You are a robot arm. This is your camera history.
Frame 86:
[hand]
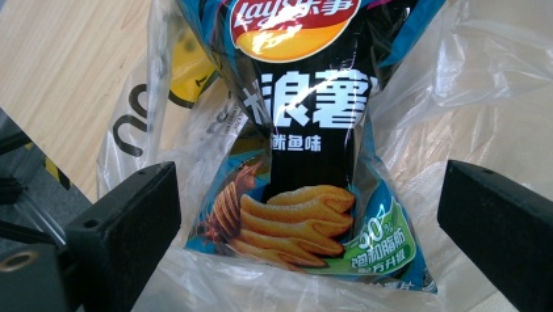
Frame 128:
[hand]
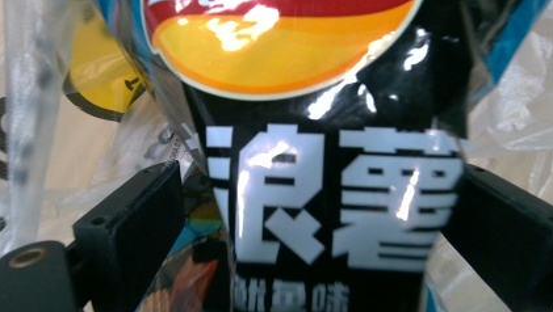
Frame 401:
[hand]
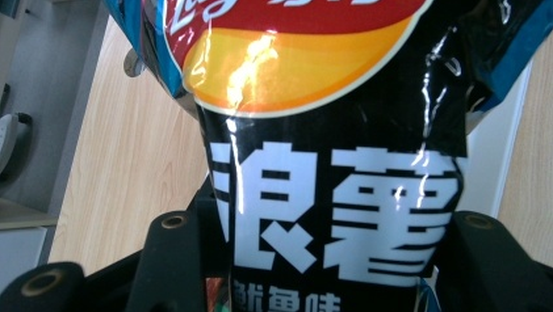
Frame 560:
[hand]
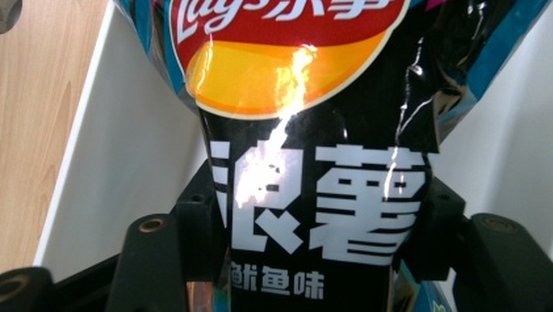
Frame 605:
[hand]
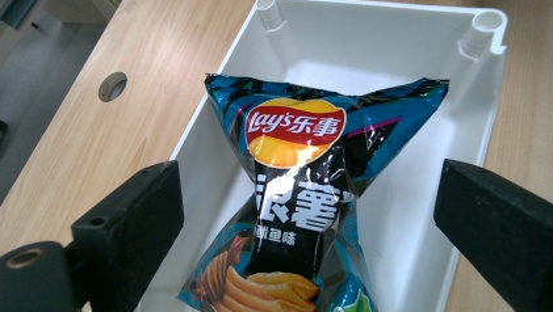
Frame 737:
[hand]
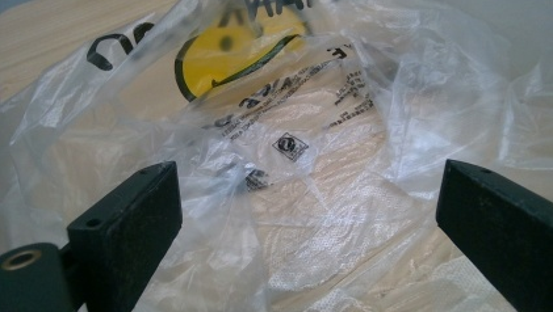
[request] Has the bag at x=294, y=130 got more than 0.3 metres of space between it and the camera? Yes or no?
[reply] no
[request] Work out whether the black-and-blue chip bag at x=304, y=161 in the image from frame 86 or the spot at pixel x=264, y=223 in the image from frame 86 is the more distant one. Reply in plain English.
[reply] The spot at pixel x=264, y=223 in the image from frame 86.
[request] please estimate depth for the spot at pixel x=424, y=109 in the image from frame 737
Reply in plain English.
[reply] About 0.177 metres.
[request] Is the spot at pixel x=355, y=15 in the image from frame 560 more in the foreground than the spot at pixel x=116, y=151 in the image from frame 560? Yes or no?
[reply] yes
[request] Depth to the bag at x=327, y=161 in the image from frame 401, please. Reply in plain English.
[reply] Estimated at 0.061 metres.
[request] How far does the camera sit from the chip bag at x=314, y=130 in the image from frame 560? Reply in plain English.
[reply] Depth: 0.059 metres.
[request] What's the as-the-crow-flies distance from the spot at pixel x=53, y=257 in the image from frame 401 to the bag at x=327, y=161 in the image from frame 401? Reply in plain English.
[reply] It comes to 0.506 metres.
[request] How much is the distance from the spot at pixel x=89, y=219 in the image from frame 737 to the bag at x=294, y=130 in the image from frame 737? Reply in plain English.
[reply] Looks like 0.148 metres.
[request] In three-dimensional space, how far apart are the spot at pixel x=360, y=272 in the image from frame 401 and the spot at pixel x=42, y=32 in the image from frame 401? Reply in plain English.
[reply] I get 2.180 metres.
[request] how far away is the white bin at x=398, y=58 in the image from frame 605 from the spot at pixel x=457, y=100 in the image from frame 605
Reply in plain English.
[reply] ~0.060 metres
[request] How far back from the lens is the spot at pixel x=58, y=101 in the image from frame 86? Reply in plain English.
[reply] About 0.313 metres from the camera.
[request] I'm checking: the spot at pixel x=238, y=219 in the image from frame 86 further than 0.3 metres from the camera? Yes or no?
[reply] no
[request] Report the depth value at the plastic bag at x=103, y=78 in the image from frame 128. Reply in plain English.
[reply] It's about 0.152 metres away.
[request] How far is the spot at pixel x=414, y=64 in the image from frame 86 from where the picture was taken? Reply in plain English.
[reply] It's 0.195 metres away.
